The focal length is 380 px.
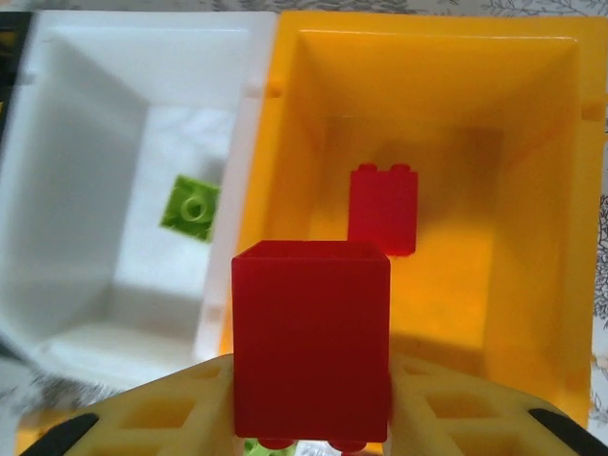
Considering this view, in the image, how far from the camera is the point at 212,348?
0.138 m

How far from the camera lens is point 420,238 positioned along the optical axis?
20.1 centimetres

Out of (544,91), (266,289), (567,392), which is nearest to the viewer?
(266,289)

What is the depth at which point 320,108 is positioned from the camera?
186 millimetres

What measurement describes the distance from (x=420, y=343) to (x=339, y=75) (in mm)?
139

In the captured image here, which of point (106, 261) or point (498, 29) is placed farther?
point (106, 261)

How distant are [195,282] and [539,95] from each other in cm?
19.7

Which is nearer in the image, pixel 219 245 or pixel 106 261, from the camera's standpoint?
pixel 219 245

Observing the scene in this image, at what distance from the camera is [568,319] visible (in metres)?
0.117

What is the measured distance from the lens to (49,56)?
0.175 metres

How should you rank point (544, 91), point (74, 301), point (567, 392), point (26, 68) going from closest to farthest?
point (567, 392) < point (544, 91) < point (26, 68) < point (74, 301)

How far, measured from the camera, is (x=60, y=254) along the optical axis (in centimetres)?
19.6

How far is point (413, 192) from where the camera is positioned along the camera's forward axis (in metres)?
0.174

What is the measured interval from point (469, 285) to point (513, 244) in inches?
1.42

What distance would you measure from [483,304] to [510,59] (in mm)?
116

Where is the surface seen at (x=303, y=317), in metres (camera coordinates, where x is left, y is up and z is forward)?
(0.000, -0.018, 0.076)

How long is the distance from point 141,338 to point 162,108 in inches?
5.68

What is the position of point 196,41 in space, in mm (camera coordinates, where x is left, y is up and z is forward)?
(47, 82, 164)

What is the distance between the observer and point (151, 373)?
18.1 centimetres

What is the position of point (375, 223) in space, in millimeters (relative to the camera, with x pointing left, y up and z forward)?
(-33, 2, 174)

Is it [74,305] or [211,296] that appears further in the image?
[74,305]

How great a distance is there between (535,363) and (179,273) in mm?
187

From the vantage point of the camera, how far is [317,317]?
7.6 cm
